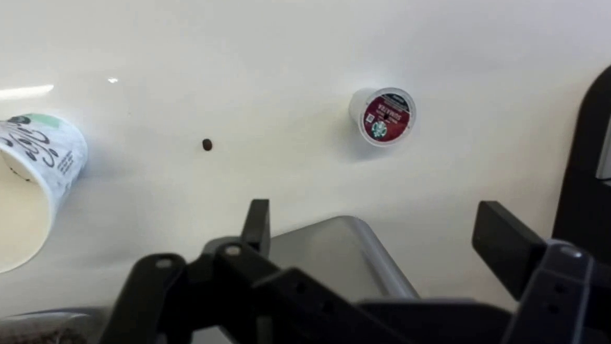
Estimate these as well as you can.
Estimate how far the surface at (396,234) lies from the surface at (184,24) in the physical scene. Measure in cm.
29.3
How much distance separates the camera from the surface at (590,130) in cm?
40.2
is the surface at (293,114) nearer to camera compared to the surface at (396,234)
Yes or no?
Yes
